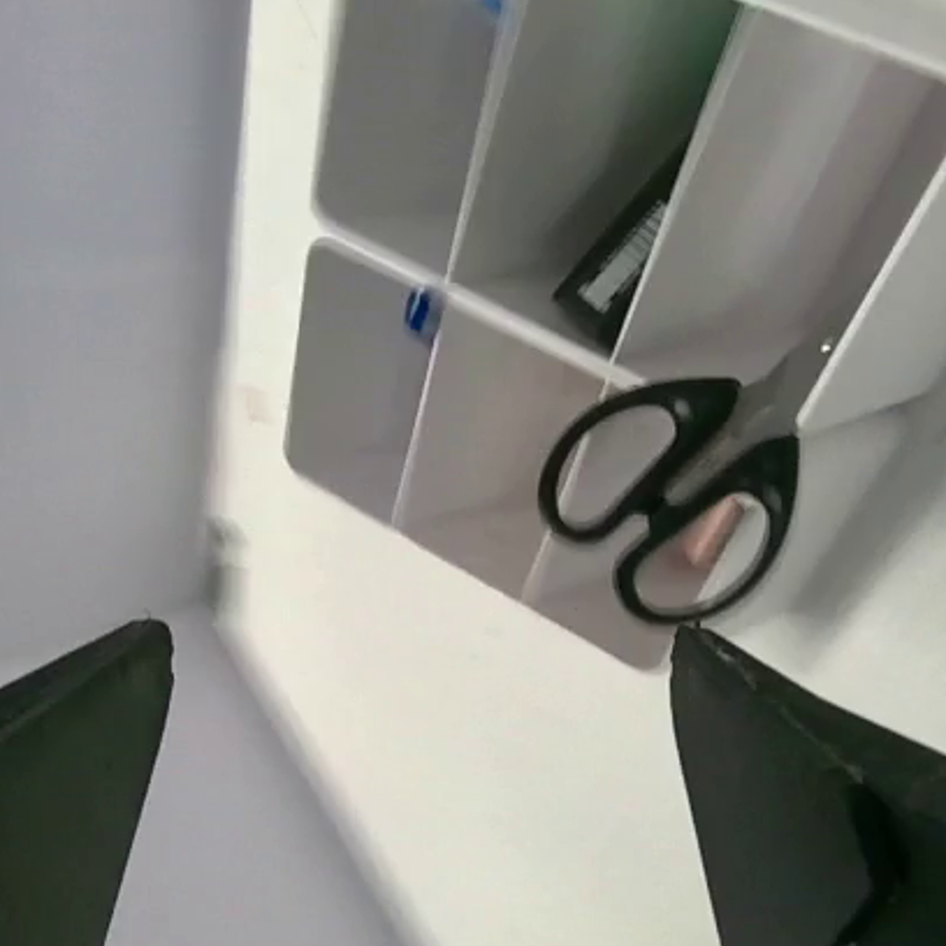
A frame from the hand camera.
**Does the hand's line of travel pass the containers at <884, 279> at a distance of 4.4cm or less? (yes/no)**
No.

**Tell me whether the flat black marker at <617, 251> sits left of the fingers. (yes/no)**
No.

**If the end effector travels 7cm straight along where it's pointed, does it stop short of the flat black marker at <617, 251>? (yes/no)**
Yes.

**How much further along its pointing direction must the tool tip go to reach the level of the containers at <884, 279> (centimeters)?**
9.4

